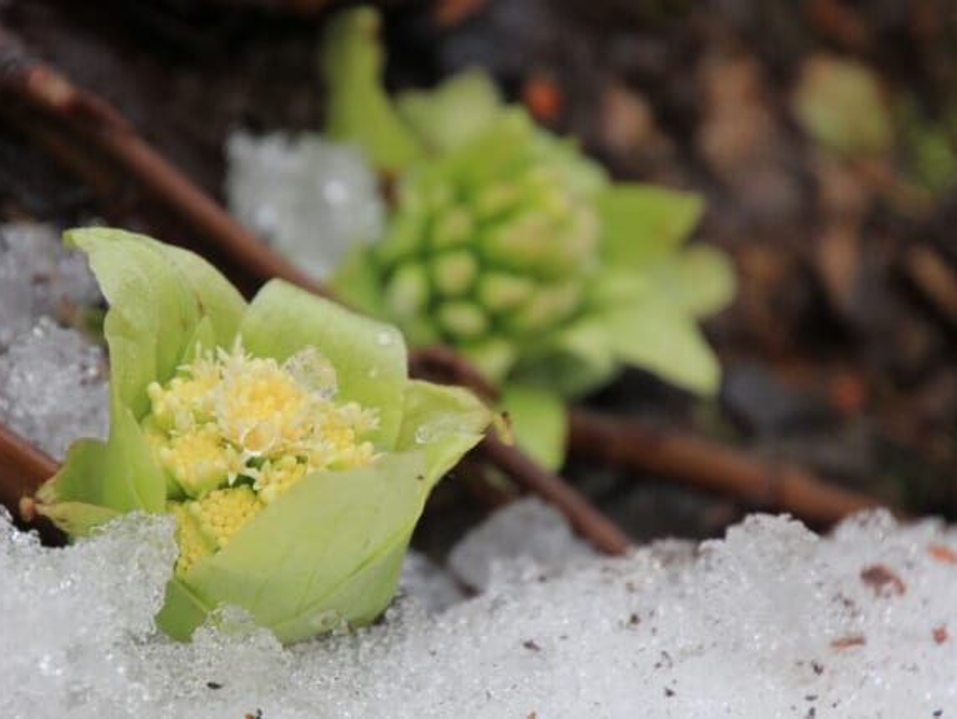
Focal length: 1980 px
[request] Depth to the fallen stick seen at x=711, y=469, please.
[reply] Looks like 30.0 cm.
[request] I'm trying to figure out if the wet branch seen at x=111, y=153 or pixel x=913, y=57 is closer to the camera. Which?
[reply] The nearer one is the wet branch seen at x=111, y=153.
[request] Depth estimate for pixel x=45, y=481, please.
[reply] Approximately 21.2 cm.
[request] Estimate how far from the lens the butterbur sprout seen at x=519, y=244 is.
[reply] The butterbur sprout seen at x=519, y=244 sits about 27.3 cm away.
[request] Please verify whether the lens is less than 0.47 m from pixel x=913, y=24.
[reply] yes
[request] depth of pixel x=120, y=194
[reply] I'd say 25.6 cm.
